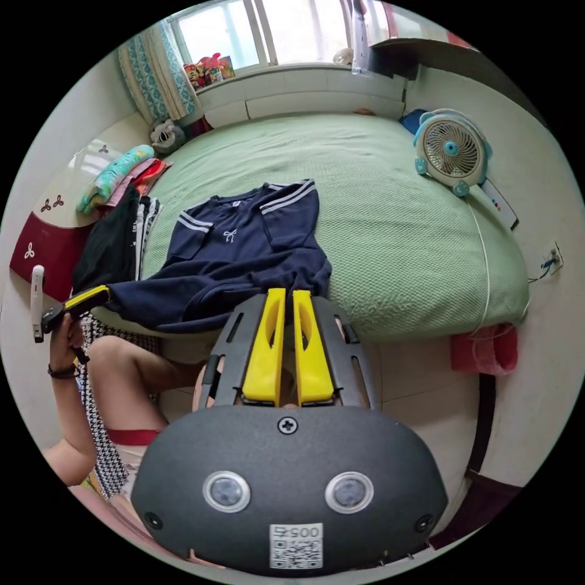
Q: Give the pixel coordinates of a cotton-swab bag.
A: Not in the image.
Q: how far away is the spot at pixel (400, 201) from the camera in this shot
A rough figure will do. Say it as you would aloud.
A: Sixteen inches.
Q: Is a green bed visible? True or false?
A: True.
Q: Compute the depth of the spot at pixel (417, 233) in camera coordinates. A rough figure will do. Say it as you would aloud.
A: Fifteen inches.
